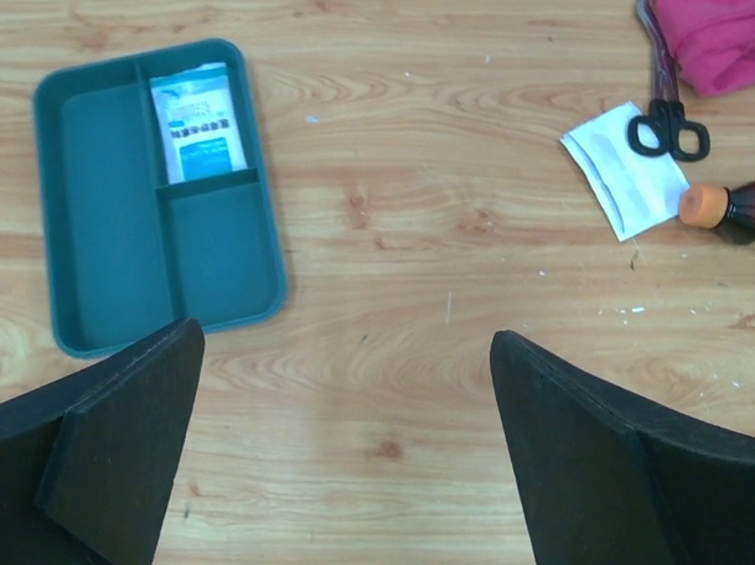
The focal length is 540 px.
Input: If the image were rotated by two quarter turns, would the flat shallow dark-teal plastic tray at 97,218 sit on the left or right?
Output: right
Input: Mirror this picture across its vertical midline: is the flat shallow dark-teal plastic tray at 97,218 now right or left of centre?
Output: right
